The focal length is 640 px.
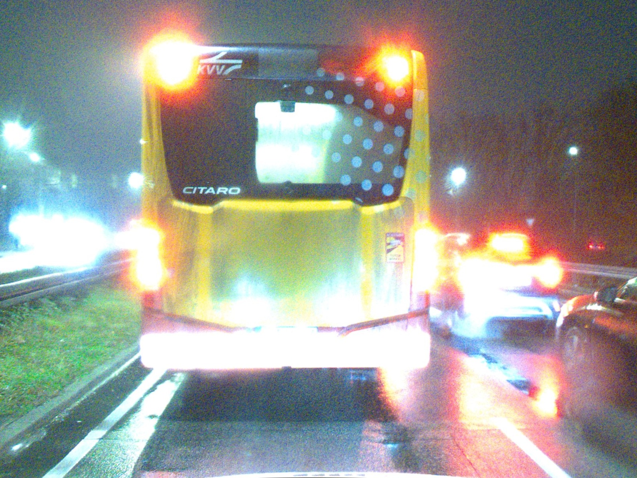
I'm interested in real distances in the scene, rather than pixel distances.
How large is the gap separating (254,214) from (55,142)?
65473mm

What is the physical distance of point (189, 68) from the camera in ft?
17.4

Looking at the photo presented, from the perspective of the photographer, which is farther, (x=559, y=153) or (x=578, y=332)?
(x=559, y=153)

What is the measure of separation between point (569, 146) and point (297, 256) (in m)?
35.4

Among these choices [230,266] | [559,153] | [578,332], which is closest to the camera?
[230,266]

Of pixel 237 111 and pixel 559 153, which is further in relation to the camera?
pixel 559 153

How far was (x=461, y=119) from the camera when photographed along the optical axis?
17.0 feet

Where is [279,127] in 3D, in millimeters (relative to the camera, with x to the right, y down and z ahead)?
(-329, -889, 5358)

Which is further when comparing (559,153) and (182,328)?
(559,153)

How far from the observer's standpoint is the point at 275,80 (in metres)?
5.33

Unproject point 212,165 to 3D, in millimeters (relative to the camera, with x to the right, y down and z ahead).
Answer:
(-884, -584, 5343)

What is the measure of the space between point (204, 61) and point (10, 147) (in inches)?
2069

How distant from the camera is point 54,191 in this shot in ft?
221

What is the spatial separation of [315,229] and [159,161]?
55.5 inches

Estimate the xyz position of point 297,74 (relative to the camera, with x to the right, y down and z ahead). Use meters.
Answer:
(-0.18, -1.32, 5.38)

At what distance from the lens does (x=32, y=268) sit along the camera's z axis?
10856 millimetres

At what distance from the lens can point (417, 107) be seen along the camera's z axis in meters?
5.37

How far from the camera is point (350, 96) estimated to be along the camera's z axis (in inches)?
211

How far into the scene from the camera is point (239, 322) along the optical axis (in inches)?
210

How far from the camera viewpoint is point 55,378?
626cm

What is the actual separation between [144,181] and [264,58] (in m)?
1.40

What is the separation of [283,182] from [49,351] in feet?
12.9

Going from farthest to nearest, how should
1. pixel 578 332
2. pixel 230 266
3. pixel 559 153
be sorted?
pixel 559 153 > pixel 578 332 > pixel 230 266
